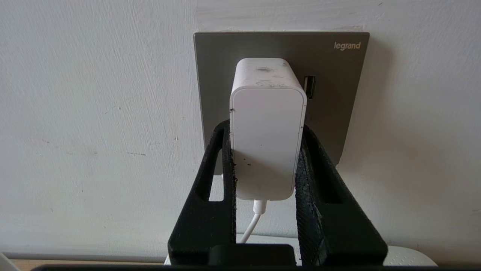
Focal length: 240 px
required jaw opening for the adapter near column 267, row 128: 30 mm
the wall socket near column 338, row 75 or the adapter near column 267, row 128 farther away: the wall socket
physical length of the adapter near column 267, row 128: 70 mm
